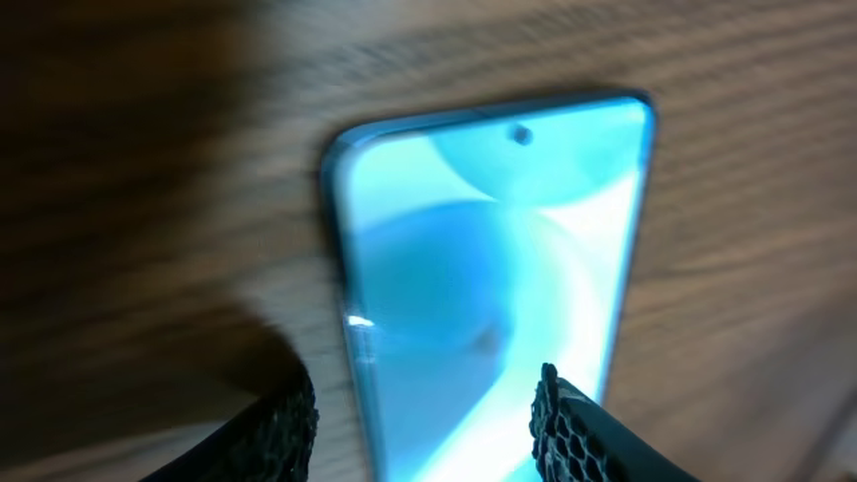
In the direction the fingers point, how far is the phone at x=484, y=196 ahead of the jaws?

0.6 in

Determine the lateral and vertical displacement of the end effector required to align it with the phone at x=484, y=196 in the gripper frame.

right 0.5 in, up 1.6 in

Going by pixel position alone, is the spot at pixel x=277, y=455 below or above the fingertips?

below

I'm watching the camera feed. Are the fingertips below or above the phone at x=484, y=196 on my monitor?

below

